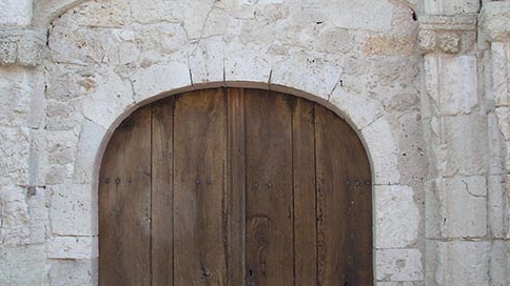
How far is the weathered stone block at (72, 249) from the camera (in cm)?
535.3
